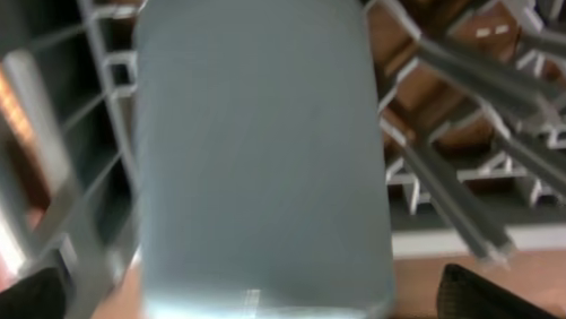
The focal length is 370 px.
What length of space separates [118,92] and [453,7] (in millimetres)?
162

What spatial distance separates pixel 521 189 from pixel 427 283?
91 millimetres

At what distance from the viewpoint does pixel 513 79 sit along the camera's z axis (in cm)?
11.4

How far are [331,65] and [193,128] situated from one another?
3.6 centimetres

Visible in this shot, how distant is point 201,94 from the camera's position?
0.083 metres

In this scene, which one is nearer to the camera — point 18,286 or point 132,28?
point 18,286

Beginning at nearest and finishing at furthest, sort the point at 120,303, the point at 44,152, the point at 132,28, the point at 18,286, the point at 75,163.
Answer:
1. the point at 18,286
2. the point at 44,152
3. the point at 75,163
4. the point at 132,28
5. the point at 120,303

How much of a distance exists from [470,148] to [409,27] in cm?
8.7

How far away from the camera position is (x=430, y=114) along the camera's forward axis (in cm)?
20.0

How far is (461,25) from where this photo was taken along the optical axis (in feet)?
0.593

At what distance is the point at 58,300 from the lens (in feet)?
0.273

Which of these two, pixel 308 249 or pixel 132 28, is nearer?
pixel 308 249

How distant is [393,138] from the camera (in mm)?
197

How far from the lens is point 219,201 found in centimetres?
7.6

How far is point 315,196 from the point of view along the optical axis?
0.079 metres

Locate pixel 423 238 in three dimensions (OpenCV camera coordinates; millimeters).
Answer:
(77, 43, 208)

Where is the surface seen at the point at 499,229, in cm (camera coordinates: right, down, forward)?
(7.6, 2.5, 13.5)

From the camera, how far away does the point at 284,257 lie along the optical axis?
74 millimetres

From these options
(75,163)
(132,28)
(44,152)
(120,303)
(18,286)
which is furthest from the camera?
(120,303)

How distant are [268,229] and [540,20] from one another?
167mm

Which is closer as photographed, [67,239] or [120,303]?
[67,239]

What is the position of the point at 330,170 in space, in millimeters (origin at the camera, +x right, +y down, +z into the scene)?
(10, 2, 82)

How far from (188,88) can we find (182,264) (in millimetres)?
39
